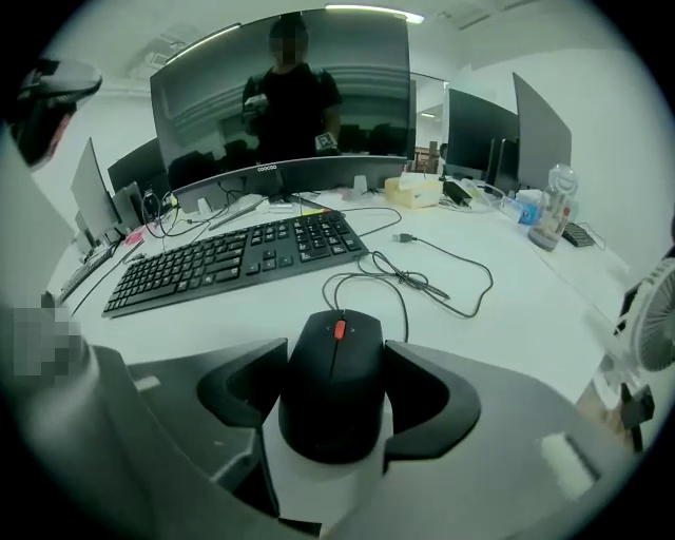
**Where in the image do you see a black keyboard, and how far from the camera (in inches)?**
<231, 259>, 7.0 in

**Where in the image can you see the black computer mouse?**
<334, 385>

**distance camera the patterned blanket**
Patterned blanket not found.

